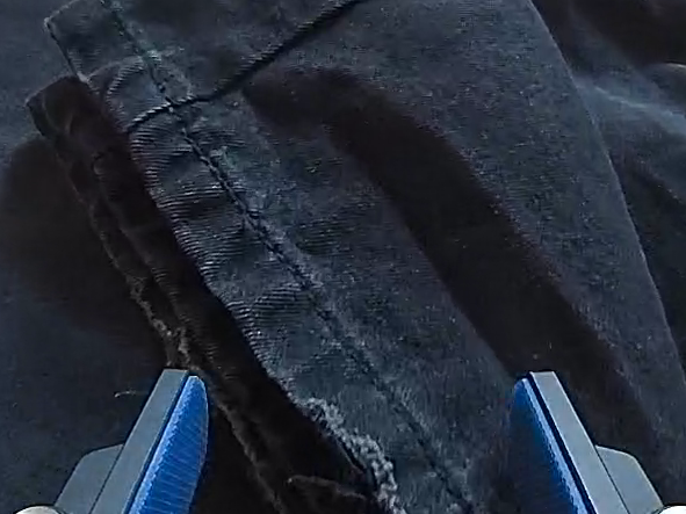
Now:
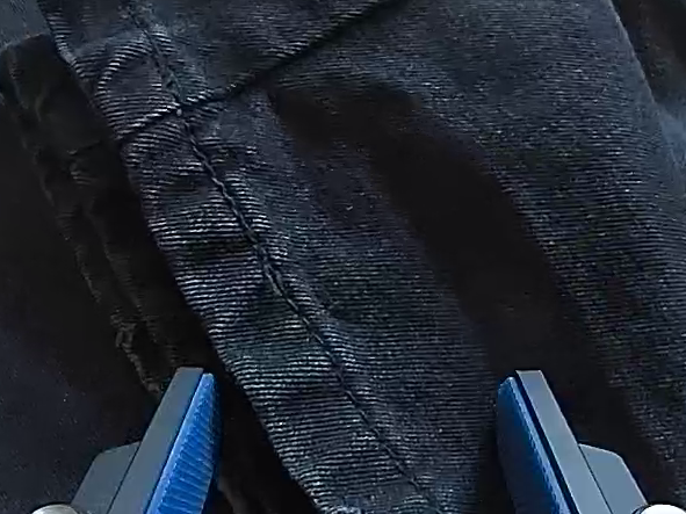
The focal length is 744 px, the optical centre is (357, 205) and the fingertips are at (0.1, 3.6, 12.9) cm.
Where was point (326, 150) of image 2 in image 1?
[293, 128]
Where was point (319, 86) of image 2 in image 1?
[284, 81]
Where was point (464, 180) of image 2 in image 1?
[406, 135]
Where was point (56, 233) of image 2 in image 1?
[87, 226]
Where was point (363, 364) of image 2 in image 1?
[329, 287]
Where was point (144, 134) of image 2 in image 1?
[143, 125]
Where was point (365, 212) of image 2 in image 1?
[326, 171]
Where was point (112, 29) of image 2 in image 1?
[116, 56]
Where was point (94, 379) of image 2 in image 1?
[117, 327]
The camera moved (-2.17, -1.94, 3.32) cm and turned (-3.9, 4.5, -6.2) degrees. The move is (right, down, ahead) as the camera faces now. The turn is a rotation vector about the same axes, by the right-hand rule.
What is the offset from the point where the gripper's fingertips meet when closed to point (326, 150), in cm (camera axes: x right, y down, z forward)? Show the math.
In image 1: (293, 128)
Lens distortion: small
Without the rotation = (293, 128) rotated by (3.9, -4.5, 6.2) degrees = (244, 66)
Parallax in y = 66 − 150 = -84 px
Pixels from centre = 66 − 205 = -139 px
Depth = (focal length × move down − pixels from centre × move ahead) / parallax = (744 × (-1.94) − (-139) × 3.32) / (-84) = (-1443.36 − (-461.48)) / (-84) = -981.88 / (-84) = 11.7 cm
Right of the camera = (x − centre x) × depth / focal length = (326 − 357) × 11.7 / 744 = -0.5 cm
Down from the camera = (y − centre y) × depth / focal length = (150 − 205) × 11.7 / 744 = -0.9 cm
Offset = (right, down, depth) − fingertips = (-0.5, -0.9, 11.7) − (0.1, 3.6, 12.9) = (-0.6, -4.5, -1.2) cm
Between the fingers? no
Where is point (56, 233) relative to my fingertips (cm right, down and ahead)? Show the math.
In image 1: (87, 226)
Lens distortion: large, but it has little effect on this depth
Without the rotation = (87, 226) rotated by (3.9, -4.5, 6.2) degrees = (20, 142)
Parallax in y = 142 − 233 = -91 px
Pixels from centre = 142 − 205 = -63 px
Depth = (focal length × move down − pixels from centre × move ahead) / parallax = (744 × (-1.94) − (-63) × 3.32) / (-91) = (-1443.36 − (-209.16)) / (-91) = -1234.2 / (-91) = 13.6 cm
Right of the camera ≈ -5.8 cm
Down from the camera ≈ 0.5 cm
Offset = (right, down, depth) − fingertips = (-5.8, 0.5, 13.6) − (0.1, 3.6, 12.9) = (-5.9, -3.1, 0.7) cm
Between the fingers? no
